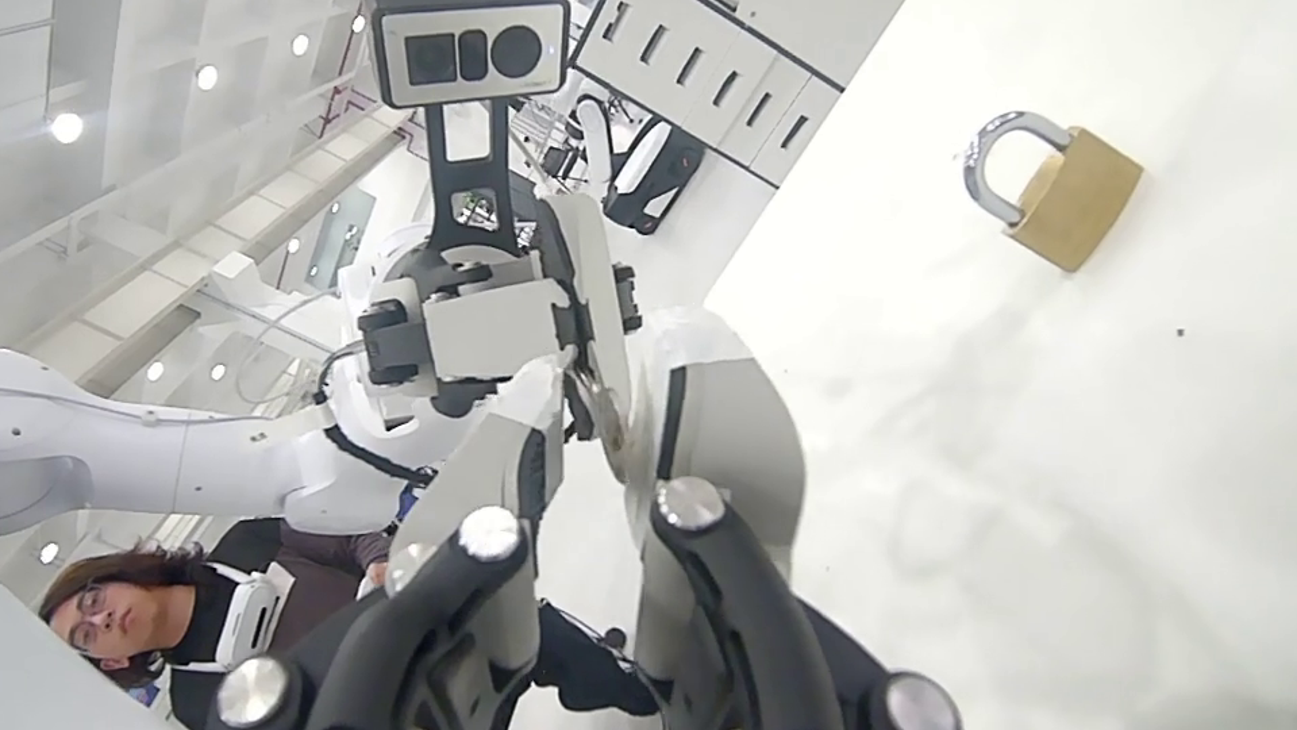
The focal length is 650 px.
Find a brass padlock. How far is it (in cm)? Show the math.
Pixel: (1074, 198)
Edges: (976, 135), (1111, 225)
Size in pixels = √((1111 - 976)² + (225 - 135)²) = 162 px
Actual size ≈ 6.1 cm
Distance from the camera = focal length · actual size / size in pixels = 650 · 6.1 / 162 = 24.5 cm
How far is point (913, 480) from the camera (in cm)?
27.4
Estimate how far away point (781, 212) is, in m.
0.528
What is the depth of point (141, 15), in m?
3.720
